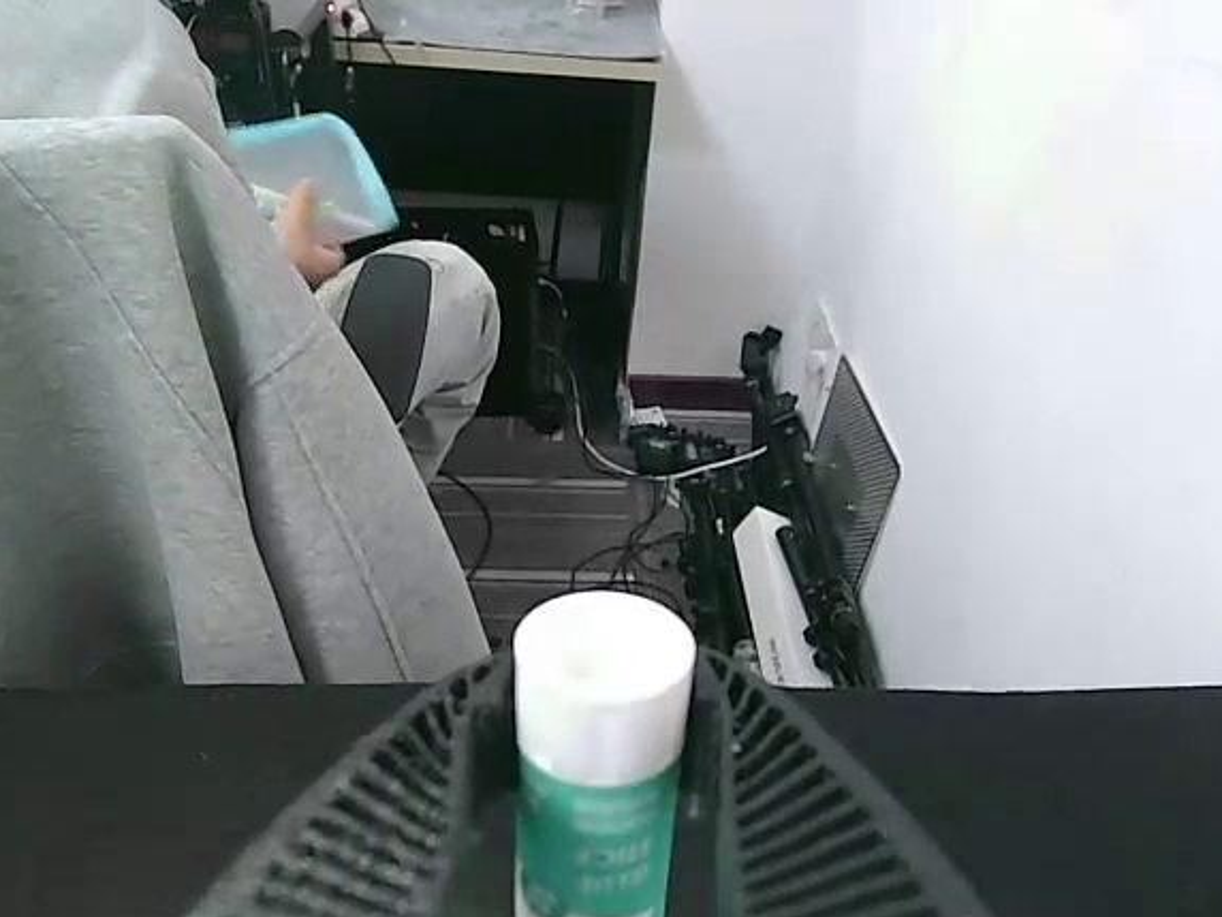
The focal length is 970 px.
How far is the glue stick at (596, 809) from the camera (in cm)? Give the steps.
True size ≈ 2.0 cm
Edges: (520, 809), (674, 809)
Size in the image = 674 - 520 = 154 px
Depth = focal length × true size / size in the image = 970 × 2.0 / 154 = 12.6 cm
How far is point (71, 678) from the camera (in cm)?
50.9
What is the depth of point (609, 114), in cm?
159.3
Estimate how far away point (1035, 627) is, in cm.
87.3
